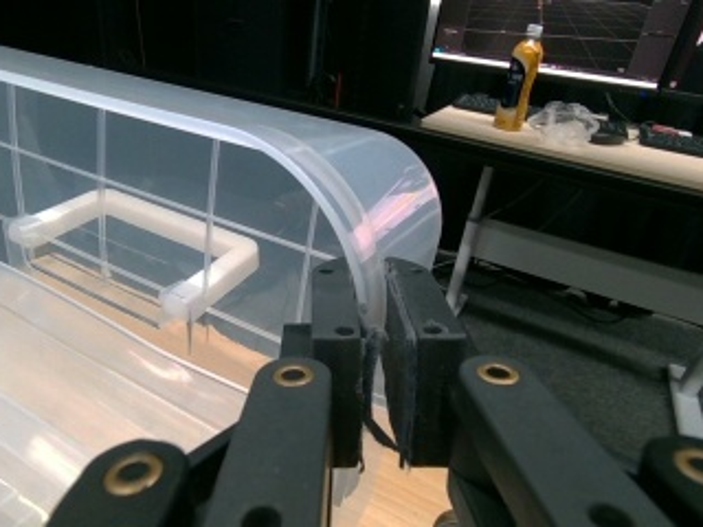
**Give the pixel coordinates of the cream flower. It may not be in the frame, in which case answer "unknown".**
unknown

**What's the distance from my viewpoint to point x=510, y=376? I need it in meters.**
roughly 0.07 meters

